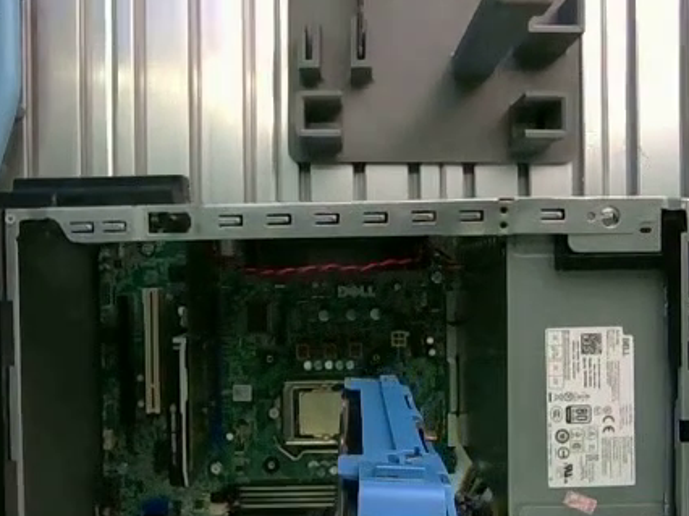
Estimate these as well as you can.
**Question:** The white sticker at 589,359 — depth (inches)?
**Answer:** 12.1 in or so.

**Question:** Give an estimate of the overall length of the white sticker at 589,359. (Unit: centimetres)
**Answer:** Looks like 7.7 cm.

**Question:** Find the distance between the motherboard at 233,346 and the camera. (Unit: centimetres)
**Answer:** It's roughly 45.0 cm from the lens.

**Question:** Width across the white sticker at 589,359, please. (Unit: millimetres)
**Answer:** It measures about 41 mm.

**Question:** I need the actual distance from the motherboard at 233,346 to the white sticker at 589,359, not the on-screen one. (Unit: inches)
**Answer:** Roughly 9.5 in.

